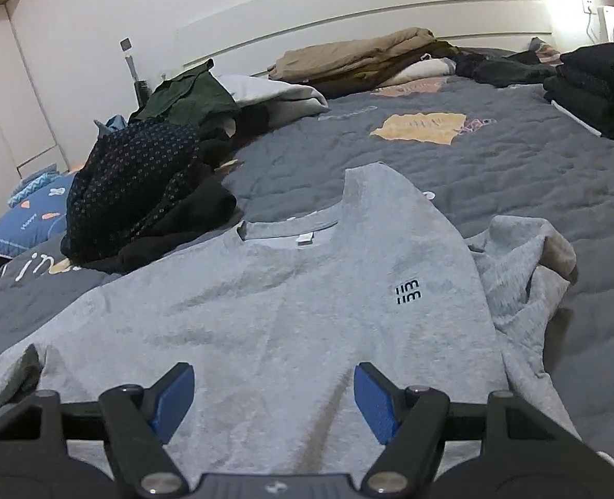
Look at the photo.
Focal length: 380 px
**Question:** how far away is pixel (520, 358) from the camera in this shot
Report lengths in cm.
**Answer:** 20.4

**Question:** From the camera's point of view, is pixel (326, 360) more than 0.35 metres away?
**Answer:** No.

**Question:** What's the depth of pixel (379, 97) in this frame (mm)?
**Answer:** 1132

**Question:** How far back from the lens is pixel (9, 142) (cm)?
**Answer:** 174.4

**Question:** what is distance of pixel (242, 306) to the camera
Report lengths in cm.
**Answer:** 35.3

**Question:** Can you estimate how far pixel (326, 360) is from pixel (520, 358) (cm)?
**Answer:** 13.5

